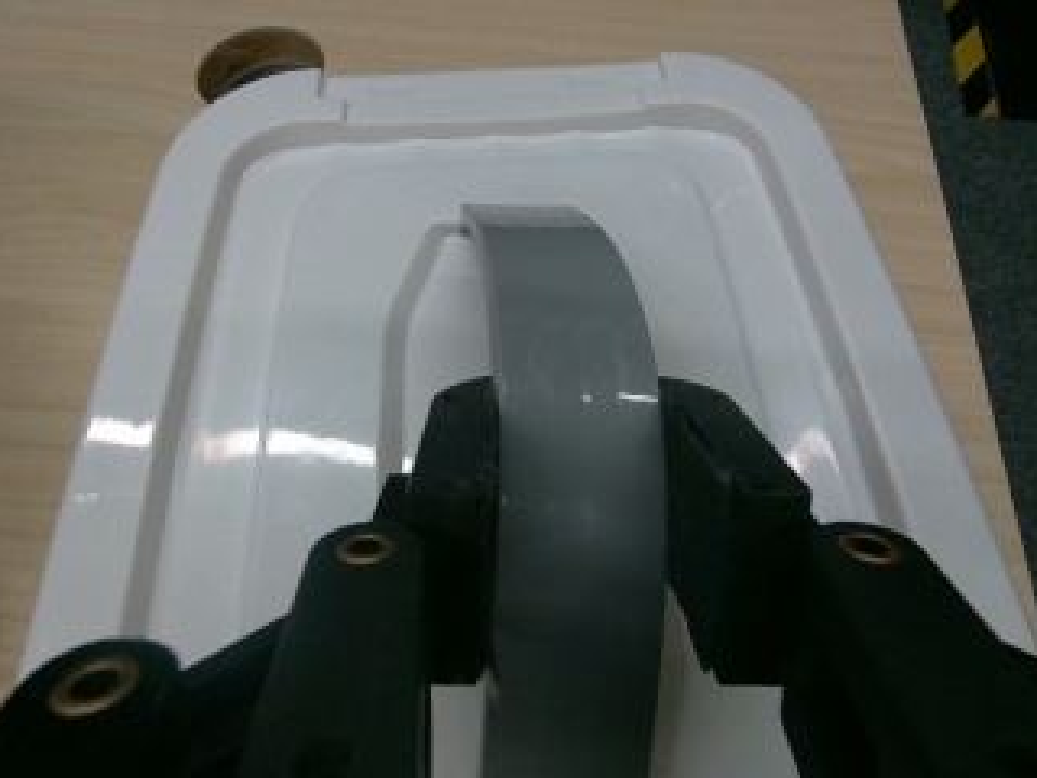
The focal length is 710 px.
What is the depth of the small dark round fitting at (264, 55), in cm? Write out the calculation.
Actual size ~ 4.8 cm
Edges: (194, 76), (312, 41)
Size in pixels = sqrt((312 - 194)**2 + (76 - 41)**2) = 123 px
Depth = focal length * actual size / size in pixels = 710 * 4.8 / 123 = 27.7 cm
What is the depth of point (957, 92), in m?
1.141
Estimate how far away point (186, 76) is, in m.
0.274
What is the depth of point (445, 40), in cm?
27.8
